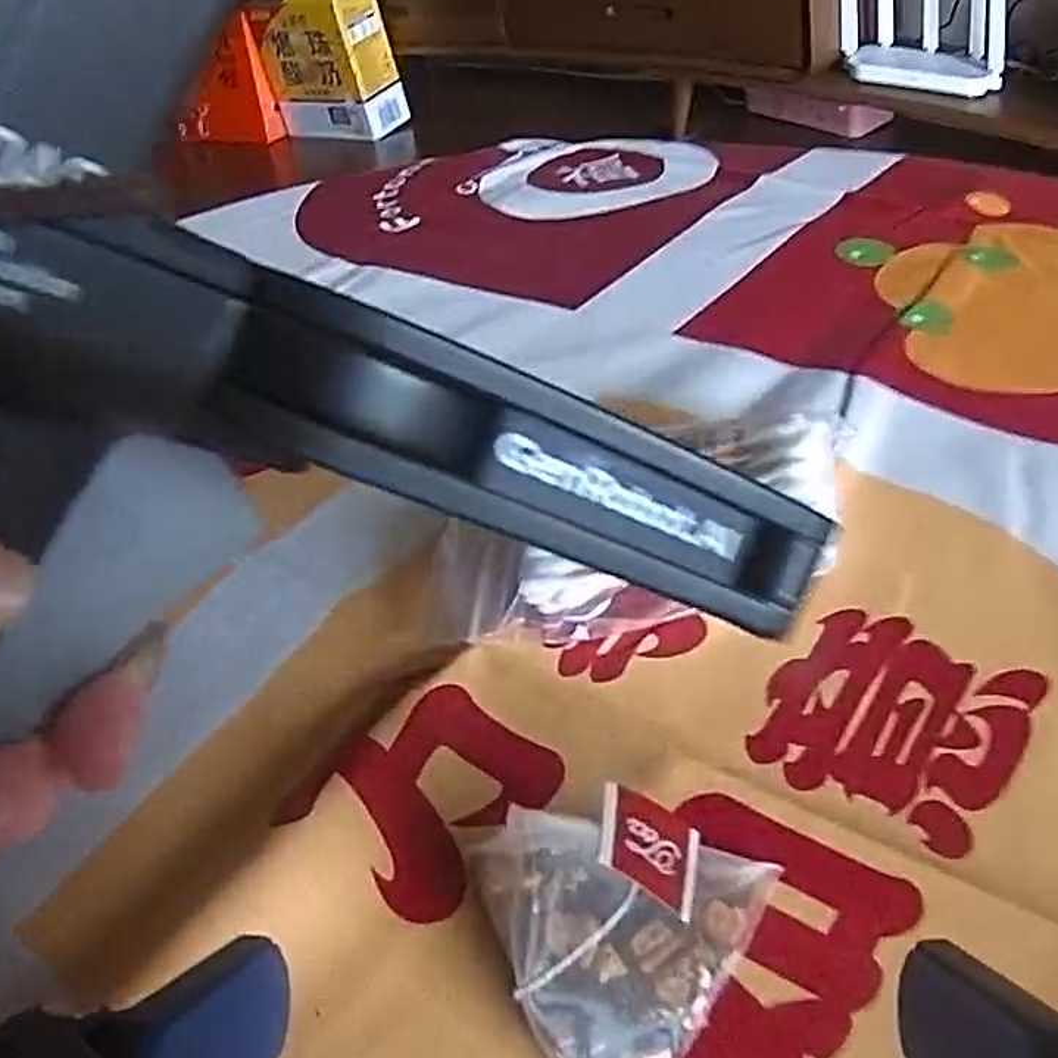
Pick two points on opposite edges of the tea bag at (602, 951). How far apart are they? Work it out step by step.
Physical size ≈ 4.9 cm
Edge pixels: (477, 886), (713, 1009)
Apparent size = √((713 - 477)² + (1009 - 886)²) = 266 px
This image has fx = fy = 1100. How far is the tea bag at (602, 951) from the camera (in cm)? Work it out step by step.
Distance from the camera = focal length × physical size / apparent size = 1100 × 4.9 / 266 = 20.3 cm
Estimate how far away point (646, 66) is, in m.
1.621
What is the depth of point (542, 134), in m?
1.770
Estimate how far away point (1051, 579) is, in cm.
25.5
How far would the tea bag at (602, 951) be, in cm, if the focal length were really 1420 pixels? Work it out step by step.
Distance from the camera = focal length × physical size / apparent size = 1420 × 4.9 / 266 = 26.2 cm
